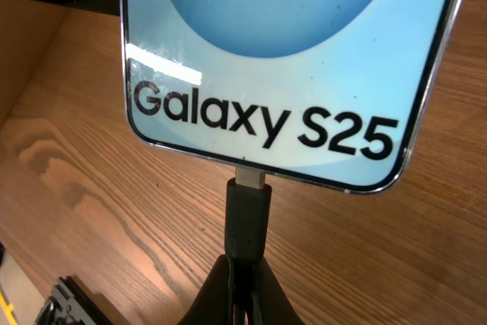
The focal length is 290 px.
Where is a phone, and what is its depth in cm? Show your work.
Location: (278, 86)
Edge pixels: (125, 96), (427, 96)
Size in the image = 427 - 125 = 302 px
Real size ≈ 6.8 cm
Depth = focal length × real size / size in the image = 290 × 6.8 / 302 = 6.5 cm
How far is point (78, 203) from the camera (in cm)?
49.4
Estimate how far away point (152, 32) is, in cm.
6.7
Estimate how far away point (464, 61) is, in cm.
31.8
